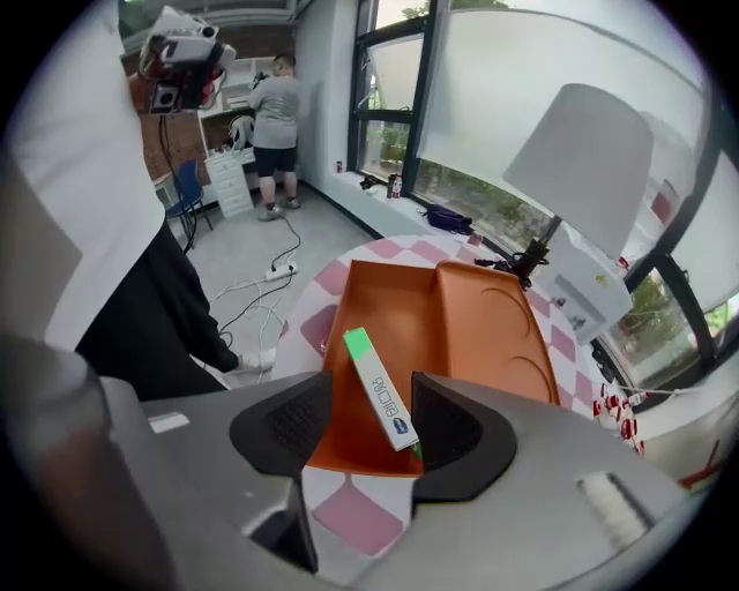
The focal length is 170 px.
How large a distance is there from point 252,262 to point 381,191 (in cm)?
131.9

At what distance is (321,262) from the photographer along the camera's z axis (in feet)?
4.518

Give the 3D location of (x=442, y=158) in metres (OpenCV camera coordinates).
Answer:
(0.546, -1.012, 1.084)

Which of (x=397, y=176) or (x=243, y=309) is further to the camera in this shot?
(x=397, y=176)

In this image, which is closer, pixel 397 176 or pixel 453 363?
pixel 453 363

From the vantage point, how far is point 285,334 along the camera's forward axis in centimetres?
22.6

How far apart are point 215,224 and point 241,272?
1219mm

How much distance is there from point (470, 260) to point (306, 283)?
1099 mm

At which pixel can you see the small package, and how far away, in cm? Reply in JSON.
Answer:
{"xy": [378, 390], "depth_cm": 12.4}

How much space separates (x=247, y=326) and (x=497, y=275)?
122.7cm

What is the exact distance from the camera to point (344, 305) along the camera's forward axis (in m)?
0.229

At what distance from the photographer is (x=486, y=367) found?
0.148 m

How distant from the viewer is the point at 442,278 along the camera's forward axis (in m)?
0.224

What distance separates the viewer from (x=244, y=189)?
1716 mm

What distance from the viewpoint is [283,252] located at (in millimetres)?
1413

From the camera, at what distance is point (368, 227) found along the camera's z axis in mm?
1671

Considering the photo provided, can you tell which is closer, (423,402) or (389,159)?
(423,402)

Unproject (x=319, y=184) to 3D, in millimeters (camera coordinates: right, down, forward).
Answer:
(-706, -1460, 2101)
